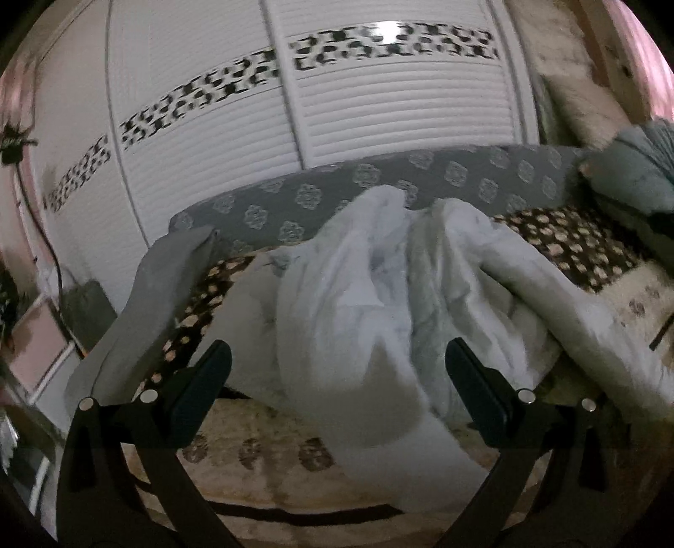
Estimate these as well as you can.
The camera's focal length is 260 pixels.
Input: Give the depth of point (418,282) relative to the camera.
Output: Approximately 0.383 metres.
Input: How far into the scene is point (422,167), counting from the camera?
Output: Approximately 0.653 metres.
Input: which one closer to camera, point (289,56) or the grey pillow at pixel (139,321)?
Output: The grey pillow at pixel (139,321).
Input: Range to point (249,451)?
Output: Approximately 0.270 metres.
